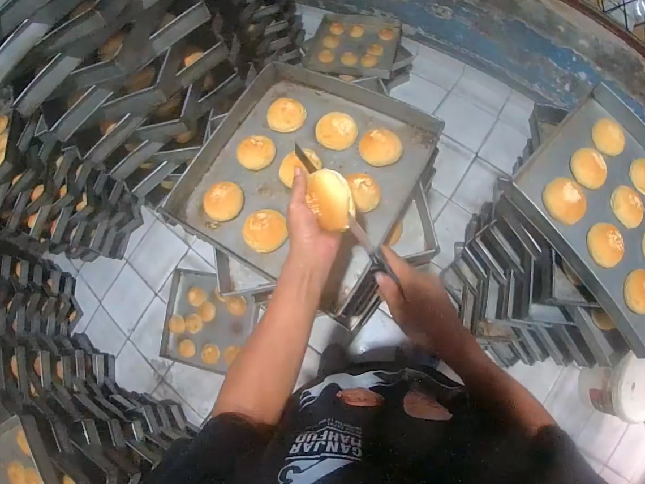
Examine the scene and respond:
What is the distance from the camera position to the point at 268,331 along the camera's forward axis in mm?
423

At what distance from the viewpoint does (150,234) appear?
1678 mm

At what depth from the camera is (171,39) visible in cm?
63.1

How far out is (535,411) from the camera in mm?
335

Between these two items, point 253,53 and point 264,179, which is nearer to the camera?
point 264,179

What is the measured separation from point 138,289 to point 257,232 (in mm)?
1329

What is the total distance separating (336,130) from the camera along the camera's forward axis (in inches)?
27.60

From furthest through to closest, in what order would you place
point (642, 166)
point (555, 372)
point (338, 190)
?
point (555, 372) → point (642, 166) → point (338, 190)

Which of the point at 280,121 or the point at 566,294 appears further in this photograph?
the point at 280,121

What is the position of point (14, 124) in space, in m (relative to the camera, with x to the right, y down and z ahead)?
(-1.158, -0.462, 0.863)

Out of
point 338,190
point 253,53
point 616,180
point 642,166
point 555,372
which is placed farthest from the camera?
point 253,53

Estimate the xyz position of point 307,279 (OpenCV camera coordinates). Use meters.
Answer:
(-0.020, 0.050, 0.460)

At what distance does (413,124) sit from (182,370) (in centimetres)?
136.6

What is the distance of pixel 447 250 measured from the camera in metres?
1.504

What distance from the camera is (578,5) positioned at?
84.1cm

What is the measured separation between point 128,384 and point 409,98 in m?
2.164

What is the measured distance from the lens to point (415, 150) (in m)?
0.690

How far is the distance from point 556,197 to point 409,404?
466 millimetres

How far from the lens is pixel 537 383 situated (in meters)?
1.294

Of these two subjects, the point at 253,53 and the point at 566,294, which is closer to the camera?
the point at 566,294

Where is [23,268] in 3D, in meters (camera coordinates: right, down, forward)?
(-1.510, 0.117, 1.268)

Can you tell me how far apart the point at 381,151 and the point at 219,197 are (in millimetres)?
343

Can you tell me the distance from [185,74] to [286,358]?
0.679 m
